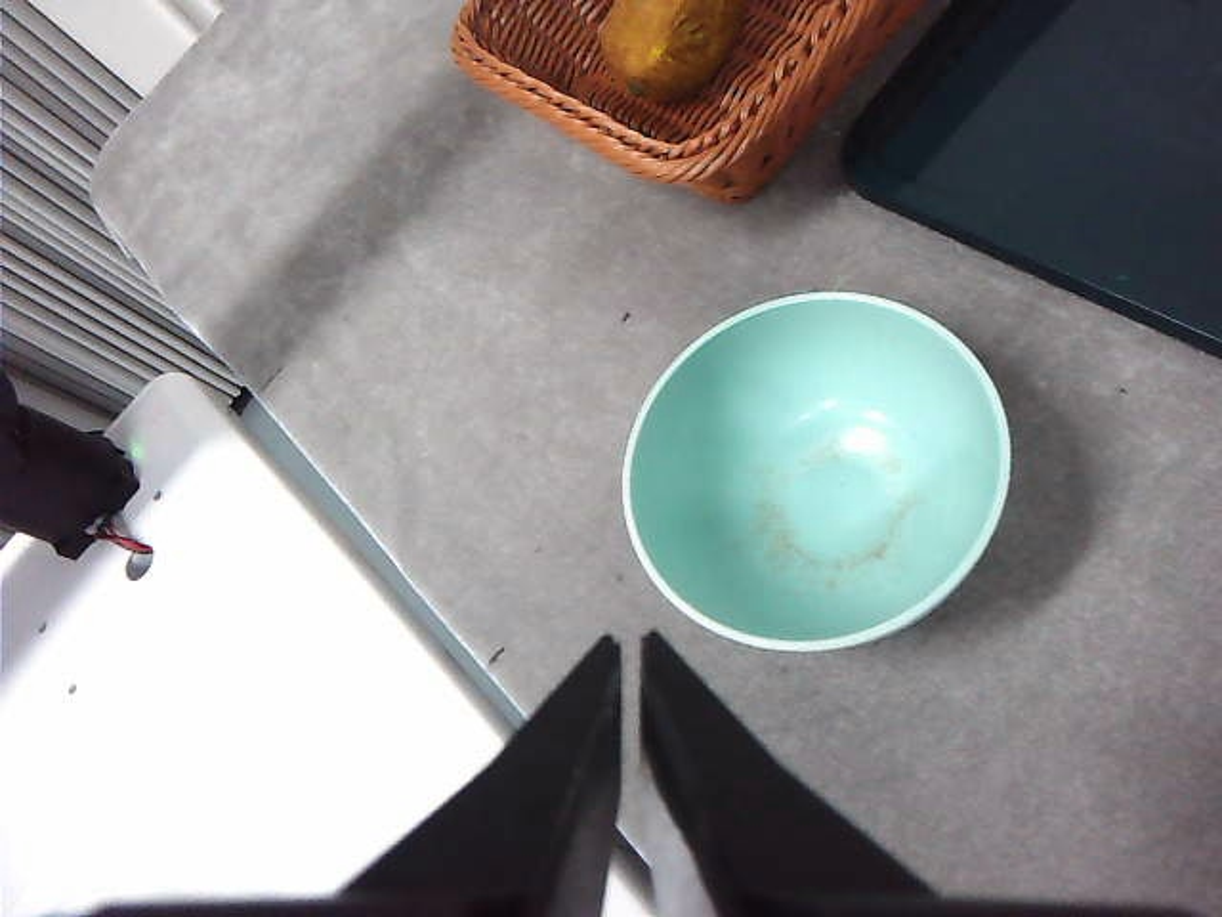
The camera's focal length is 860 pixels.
In this photo, of the white ledge and the bowl, the one closer to the camera is the bowl.
The real width of the bowl is roughly 122 millimetres.
The distance from the white ledge located at (249, 688) to the golden oval fruit located at (667, 37) is 344 millimetres.
Measured from the camera, the golden oval fruit is 380 millimetres away.
